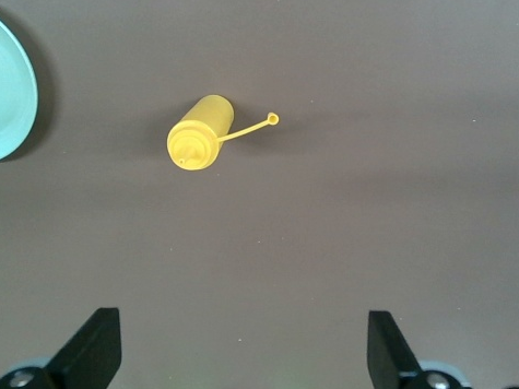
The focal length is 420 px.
How far do the fingertips need to slide left or right to match up with the yellow squeeze bottle located at (193, 142)?
Options: right: 0.059 m | left: 0.059 m
left: 0.059 m

How far ahead along the tool axis is the yellow squeeze bottle located at (193, 142) from the TCP?
Options: 0.372 m | 0.218 m
0.218 m

